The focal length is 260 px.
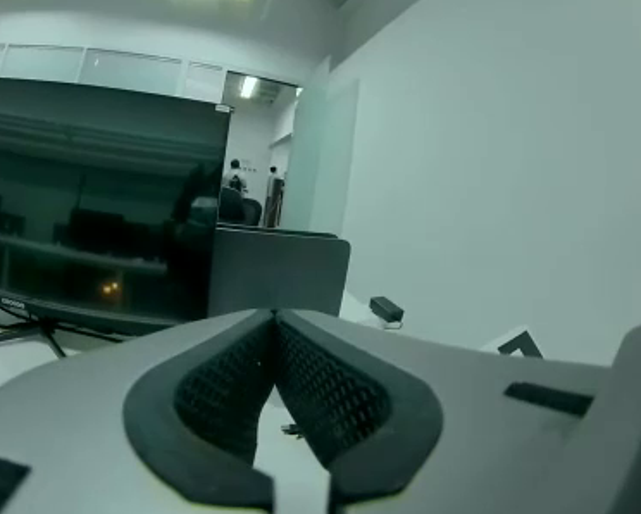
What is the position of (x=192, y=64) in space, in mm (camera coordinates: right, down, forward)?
(-1591, -2375, 2418)

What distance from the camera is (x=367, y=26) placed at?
2521 mm

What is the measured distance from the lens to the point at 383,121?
2082 mm

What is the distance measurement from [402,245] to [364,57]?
6.508 ft

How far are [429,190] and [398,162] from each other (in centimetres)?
39.5

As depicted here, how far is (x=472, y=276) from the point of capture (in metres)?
1.472

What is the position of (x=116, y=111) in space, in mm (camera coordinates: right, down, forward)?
(-314, -210, 281)

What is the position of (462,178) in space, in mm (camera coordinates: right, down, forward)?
(882, -434, 1486)

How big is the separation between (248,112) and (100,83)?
2160mm

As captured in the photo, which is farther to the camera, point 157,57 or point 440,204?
point 157,57

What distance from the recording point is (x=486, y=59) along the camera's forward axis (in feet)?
3.867

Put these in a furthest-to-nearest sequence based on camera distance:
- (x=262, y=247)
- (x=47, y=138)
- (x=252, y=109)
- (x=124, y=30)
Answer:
(x=252, y=109)
(x=124, y=30)
(x=262, y=247)
(x=47, y=138)

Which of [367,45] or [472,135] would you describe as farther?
[367,45]

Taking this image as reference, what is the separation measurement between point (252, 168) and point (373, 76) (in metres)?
2.260

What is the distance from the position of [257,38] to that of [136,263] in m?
3.776

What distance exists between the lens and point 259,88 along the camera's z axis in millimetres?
3323

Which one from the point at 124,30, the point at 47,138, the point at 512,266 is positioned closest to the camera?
the point at 47,138

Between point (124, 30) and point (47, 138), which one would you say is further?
point (124, 30)

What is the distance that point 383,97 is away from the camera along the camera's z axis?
2.045 m

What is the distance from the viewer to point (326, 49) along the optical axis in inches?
121.60

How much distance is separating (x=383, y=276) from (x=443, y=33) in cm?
190.5

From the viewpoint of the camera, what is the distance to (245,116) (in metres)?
3.410

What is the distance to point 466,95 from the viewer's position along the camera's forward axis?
136.4 centimetres
